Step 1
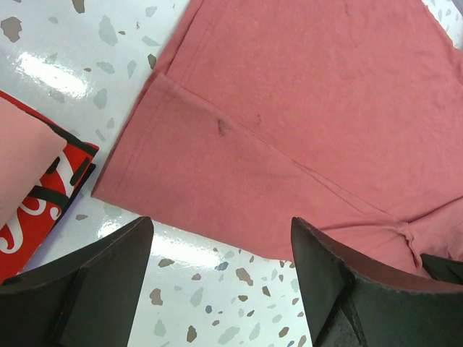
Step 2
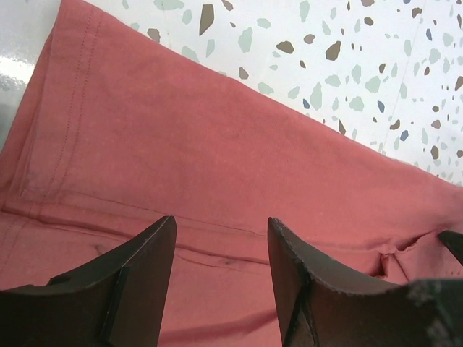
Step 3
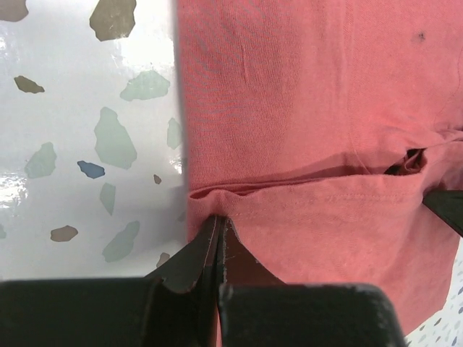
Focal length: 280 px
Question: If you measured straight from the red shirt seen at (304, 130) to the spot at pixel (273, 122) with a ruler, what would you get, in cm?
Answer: around 2.1 centimeters

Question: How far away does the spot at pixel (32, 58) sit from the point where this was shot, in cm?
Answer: around 9.9 centimeters

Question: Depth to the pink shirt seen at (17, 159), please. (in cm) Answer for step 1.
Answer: around 14.3 centimeters

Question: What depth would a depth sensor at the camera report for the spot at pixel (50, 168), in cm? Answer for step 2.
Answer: around 18.8 centimeters

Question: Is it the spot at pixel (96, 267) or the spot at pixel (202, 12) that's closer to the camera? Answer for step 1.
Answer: the spot at pixel (96, 267)

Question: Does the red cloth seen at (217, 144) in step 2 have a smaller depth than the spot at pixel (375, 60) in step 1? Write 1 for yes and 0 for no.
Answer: 1

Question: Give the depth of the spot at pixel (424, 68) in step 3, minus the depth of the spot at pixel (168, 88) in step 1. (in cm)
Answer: -6.2 centimeters

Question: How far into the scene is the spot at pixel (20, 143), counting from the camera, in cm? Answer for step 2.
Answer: around 18.2 centimeters

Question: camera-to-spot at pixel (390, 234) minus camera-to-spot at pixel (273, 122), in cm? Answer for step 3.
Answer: around 7.5 centimeters

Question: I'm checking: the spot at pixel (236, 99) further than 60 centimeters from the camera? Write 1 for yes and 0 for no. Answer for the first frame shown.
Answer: 0

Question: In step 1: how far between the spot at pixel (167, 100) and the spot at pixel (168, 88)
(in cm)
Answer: around 1.1 centimeters

